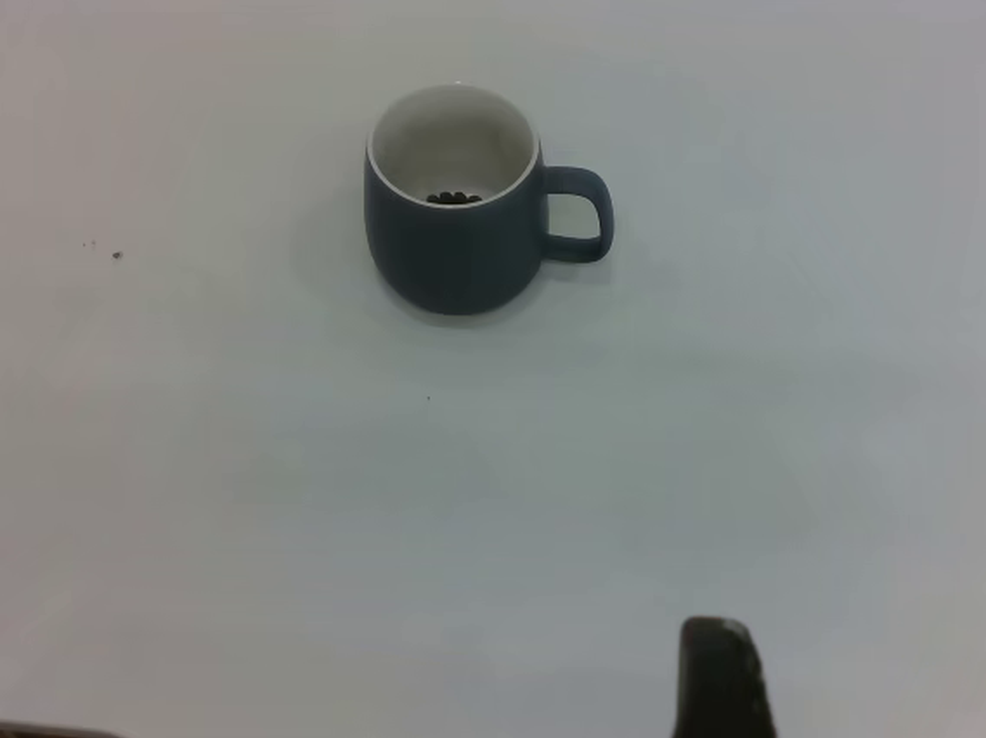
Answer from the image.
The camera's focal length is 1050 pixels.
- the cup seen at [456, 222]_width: 10cm
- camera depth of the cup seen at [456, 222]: 50cm
